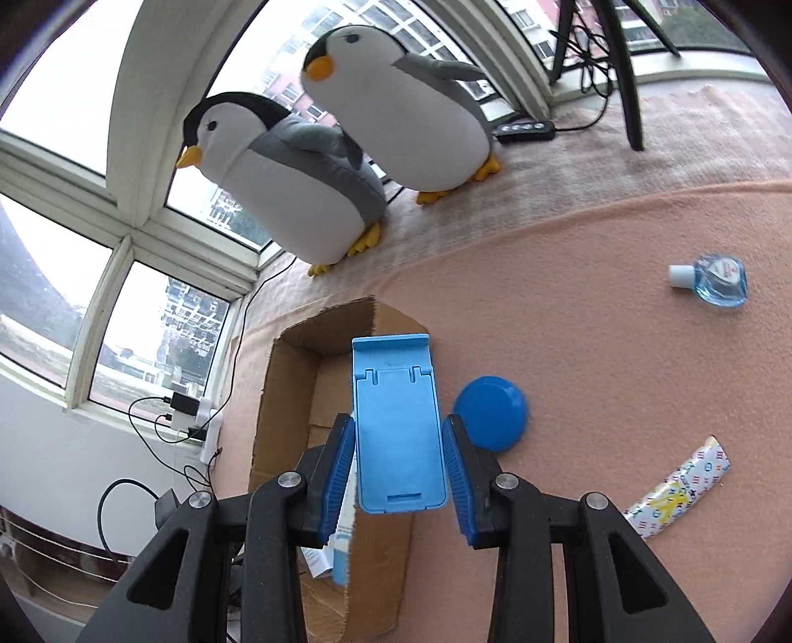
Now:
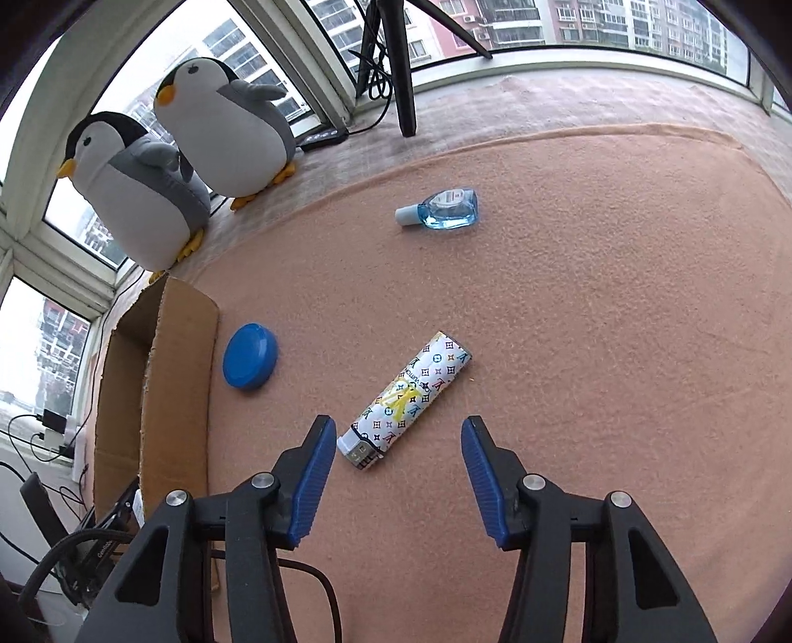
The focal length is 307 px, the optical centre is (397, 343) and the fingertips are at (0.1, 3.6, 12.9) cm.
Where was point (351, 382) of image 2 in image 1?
[619, 471]
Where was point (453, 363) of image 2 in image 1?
[718, 473]
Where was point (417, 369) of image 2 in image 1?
[690, 476]
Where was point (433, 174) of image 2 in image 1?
[689, 218]
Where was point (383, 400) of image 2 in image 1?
[655, 502]
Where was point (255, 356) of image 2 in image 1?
[505, 423]
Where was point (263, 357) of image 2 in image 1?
[516, 427]
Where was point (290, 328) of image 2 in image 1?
[543, 388]
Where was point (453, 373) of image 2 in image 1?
[714, 482]
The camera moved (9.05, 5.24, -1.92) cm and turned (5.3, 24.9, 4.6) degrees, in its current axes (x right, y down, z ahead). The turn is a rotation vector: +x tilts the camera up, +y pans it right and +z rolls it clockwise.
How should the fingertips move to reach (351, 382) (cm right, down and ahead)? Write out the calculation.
Match in image 1: (619, 471)
Lens distortion: too large to triangulate
Depth by eye ≈ 17.6 cm
Right of the camera = (x − centre x) × depth ÷ focal length = (351 − 397) × 17.6 ÷ 307 = -2.6 cm
Down from the camera = (y − centre y) × depth ÷ focal length = (382 − 343) × 17.6 ÷ 307 = 2.2 cm
From the fingertips = (right, down, depth) − fingertips = (-2.6, 2.2, 17.6) − (0.1, 3.6, 12.9) = (-2.7, -1.4, 4.7) cm
Would the fingertips close on that exact spot? no
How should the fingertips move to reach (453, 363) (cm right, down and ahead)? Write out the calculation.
Match in image 1: (718, 473)
Lens distortion: too large to triangulate
Depth by eye ≈ 14.7 cm
Right of the camera = (x − centre x) × depth ÷ focal length = (453 − 397) × 14.7 ÷ 307 = 2.7 cm
Down from the camera = (y − centre y) × depth ÷ focal length = (363 − 343) × 14.7 ÷ 307 = 1.0 cm
From the fingertips = (right, down, depth) − fingertips = (2.7, 1.0, 14.7) − (0.1, 3.6, 12.9) = (2.6, -2.6, 1.8) cm
Would the fingertips close on that exact spot? no
